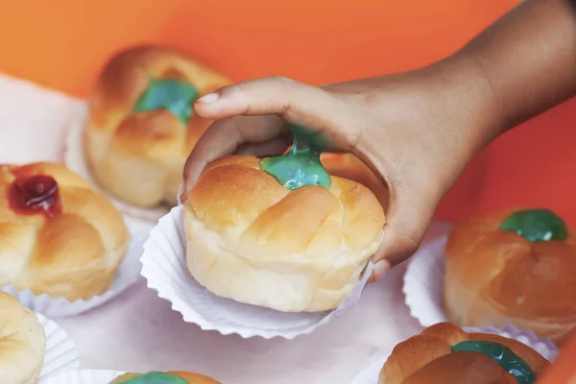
Question: How wide is the cherry topped bun near <279, 232> where the fingers would close on it?
Answer: About 6.4 cm.

